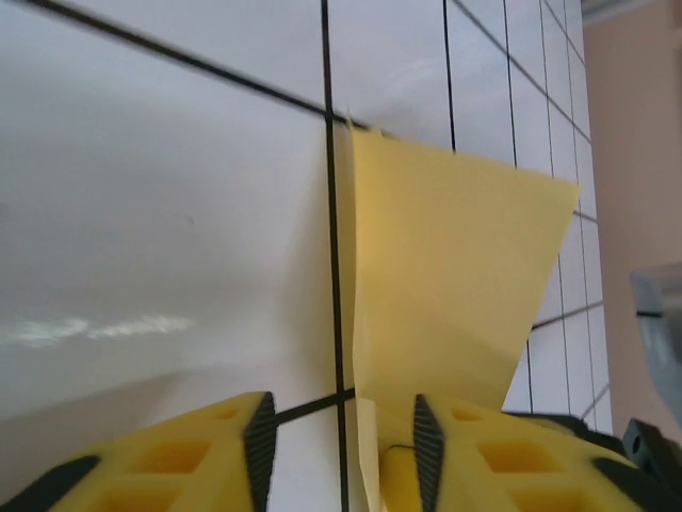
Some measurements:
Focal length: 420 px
- Compute the depth of pixel column 591, row 94 in camera coordinates. (in centimeters)
- 58.8 centimeters.
- Compute the depth of pixel column 114, row 394 in camera coordinates. (in centimeters)
- 9.2 centimeters.
- Compute the depth of pixel column 22, row 164 in camera coordinates. (in centimeters)
- 8.2 centimeters.
- Compute the depth of pixel column 562, row 370 in camera coordinates. (in centimeters)
- 35.7 centimeters.
- Compute the depth of pixel column 581, row 411 in camera coordinates. (in centimeters)
- 39.7 centimeters.
- Compute the depth of pixel column 508, row 83 in camera coordinates. (in centimeters)
- 30.4 centimeters.
- Straight-line distance, pixel column 22, row 164 to pixel column 562, row 370? (in centimeters)
- I'd say 39.0 centimeters.
- how far is it pixel column 581, row 411 to pixel column 591, row 94
(in centimeters)
- About 44.0 centimeters, straight-line.
